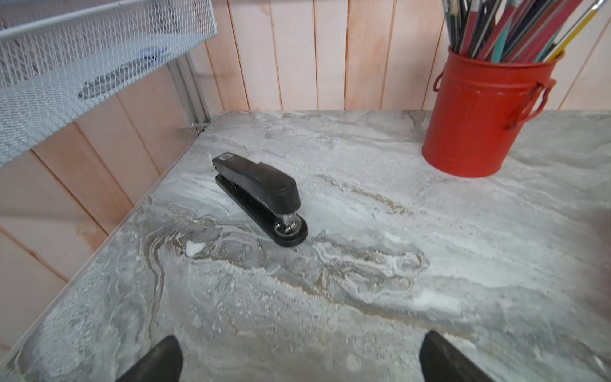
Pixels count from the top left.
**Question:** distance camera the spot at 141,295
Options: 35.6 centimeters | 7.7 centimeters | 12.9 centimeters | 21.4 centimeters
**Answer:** 21.4 centimeters

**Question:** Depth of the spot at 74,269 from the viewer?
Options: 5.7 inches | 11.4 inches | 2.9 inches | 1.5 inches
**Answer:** 11.4 inches

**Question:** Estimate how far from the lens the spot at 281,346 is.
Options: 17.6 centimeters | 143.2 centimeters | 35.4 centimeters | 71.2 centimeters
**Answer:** 17.6 centimeters

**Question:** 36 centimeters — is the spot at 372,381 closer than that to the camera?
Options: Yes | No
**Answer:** Yes

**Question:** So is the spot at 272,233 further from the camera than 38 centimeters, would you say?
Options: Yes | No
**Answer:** No

